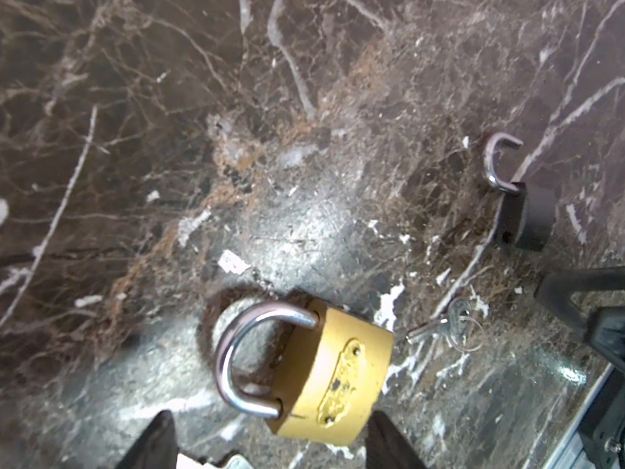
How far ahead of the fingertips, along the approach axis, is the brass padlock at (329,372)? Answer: Roughly 32 millimeters ahead of the tips.
